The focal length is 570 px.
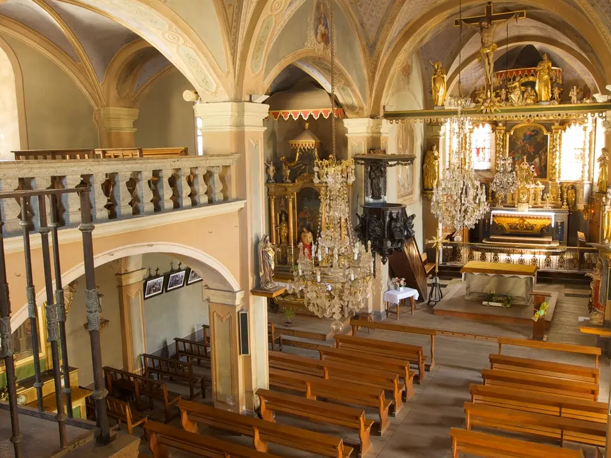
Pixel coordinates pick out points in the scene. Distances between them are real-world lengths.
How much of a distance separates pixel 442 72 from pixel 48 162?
10797 millimetres

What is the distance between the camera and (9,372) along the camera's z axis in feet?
8.24

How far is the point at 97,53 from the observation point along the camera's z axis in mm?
11901

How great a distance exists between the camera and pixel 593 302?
38.8ft

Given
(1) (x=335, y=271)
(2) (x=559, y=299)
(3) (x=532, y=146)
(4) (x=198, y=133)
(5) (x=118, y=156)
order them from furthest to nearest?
(3) (x=532, y=146) > (2) (x=559, y=299) > (4) (x=198, y=133) > (5) (x=118, y=156) > (1) (x=335, y=271)

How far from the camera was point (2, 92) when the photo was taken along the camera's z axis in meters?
11.4

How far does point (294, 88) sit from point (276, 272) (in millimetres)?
5648

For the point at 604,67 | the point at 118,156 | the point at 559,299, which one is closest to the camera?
the point at 118,156

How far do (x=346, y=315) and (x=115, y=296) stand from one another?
719cm

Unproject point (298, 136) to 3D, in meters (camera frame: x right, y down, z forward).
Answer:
(-0.20, -2.84, 17.31)

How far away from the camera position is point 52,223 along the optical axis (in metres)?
2.84

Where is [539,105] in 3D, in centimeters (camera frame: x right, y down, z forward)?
(503, -265, 1208)

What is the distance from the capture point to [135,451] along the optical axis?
259 centimetres

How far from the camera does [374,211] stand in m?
12.8

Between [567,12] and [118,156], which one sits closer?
[118,156]

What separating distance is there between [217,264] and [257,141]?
7.52 ft

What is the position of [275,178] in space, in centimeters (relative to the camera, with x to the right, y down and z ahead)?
(-92, -155, 1733)

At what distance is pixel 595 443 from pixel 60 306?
27.4 feet

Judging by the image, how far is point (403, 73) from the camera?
16.8m

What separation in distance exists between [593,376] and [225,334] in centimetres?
680

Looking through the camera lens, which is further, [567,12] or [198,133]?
[198,133]

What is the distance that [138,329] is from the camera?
43.3 feet

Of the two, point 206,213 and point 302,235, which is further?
point 302,235
